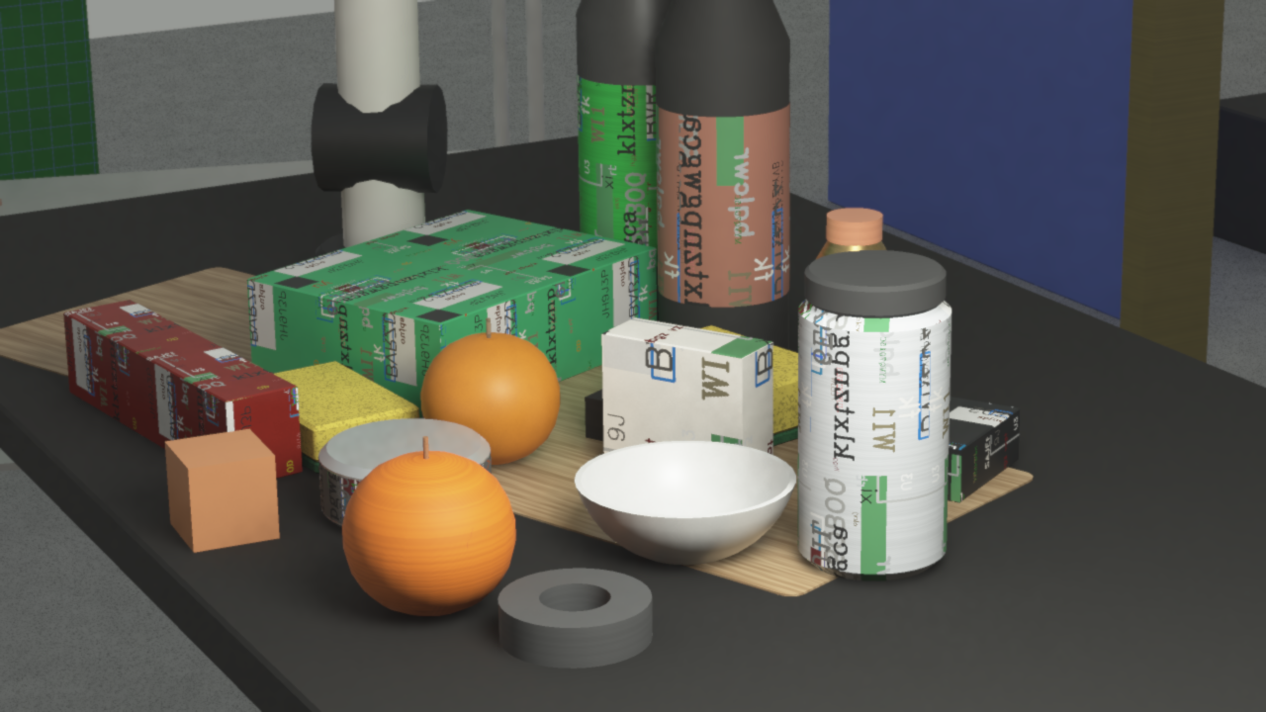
> Can you tell how far the box seen at x=685, y=387 is from the camera?
Options: 4.6 m | 1.4 m | 0.8 m | 2.6 m
1.4 m
> Can you tell how far the bowl seen at x=685, y=491 is from the camera?
Options: 2.5 m | 1.4 m | 0.8 m | 0.4 m
1.4 m
> Can you tell how far pixel x=751, y=473 is from the camera?
Options: 0.9 m | 1.4 m
1.4 m
> Can you tell how far pixel x=1214, y=369 is from the camera?
Options: 1.6 m | 3.0 m | 5.5 m
1.6 m
> Can you tell how far pixel x=775, y=329 is from the camera?
Options: 0.5 m | 2.9 m | 1.6 m | 0.9 m
1.6 m
> Can you tell how far pixel x=824, y=478 is from the camera?
Options: 1.3 m | 2.8 m | 5.9 m
1.3 m
> Which is closer: pixel x=183, y=551, pixel x=77, y=352?
Options: pixel x=77, y=352 | pixel x=183, y=551
pixel x=183, y=551
